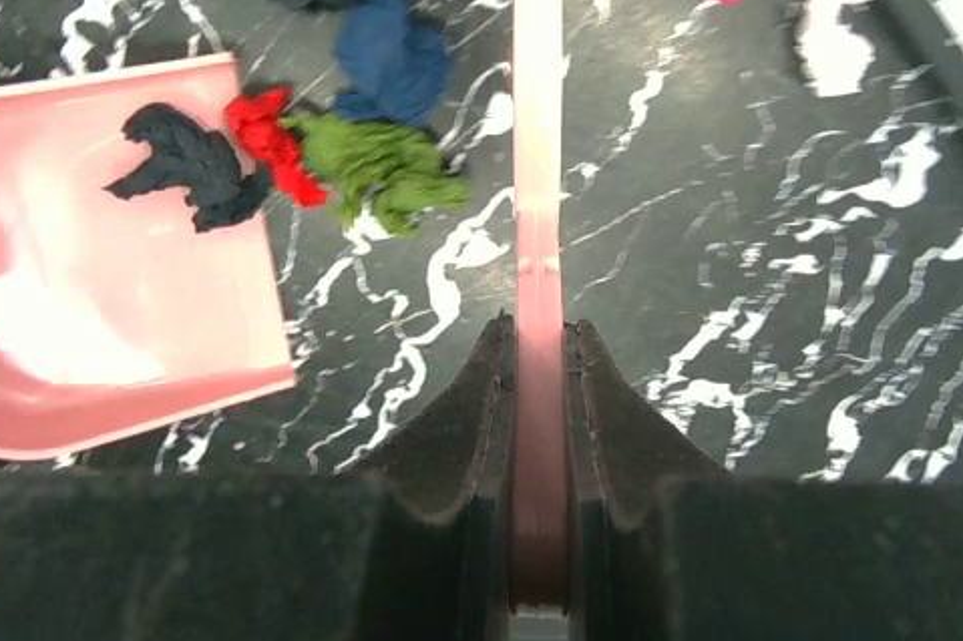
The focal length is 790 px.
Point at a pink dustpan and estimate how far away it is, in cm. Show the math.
Position in the image: (79, 322)
Endpoints: (46, 83), (112, 439)
Size in the image = √((112 − 46)² + (439 − 83)²) = 362 px
Actual size ≈ 13.9 cm
Depth = focal length × actual size ÷ size in the image = 790 × 13.9 ÷ 362 = 30.3 cm
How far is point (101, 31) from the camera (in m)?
0.302
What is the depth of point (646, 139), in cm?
34.3
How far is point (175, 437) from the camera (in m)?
0.366
